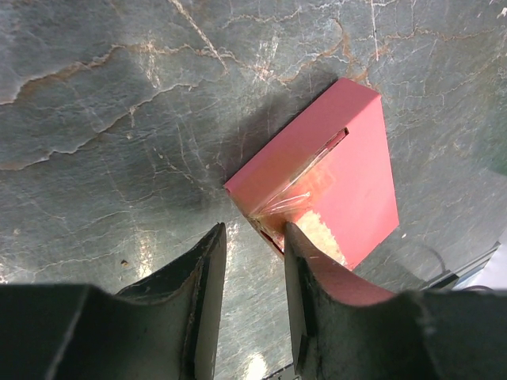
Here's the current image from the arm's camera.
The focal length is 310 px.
Find the left/right offset of the box at pixel x=321, y=177 relative to the tips of the gripper. In cm, please. Return JSON. Positive means left.
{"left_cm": -3}
What's the distance from my viewpoint to the box at pixel x=321, y=177, in cm? Return JSON.
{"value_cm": 14}
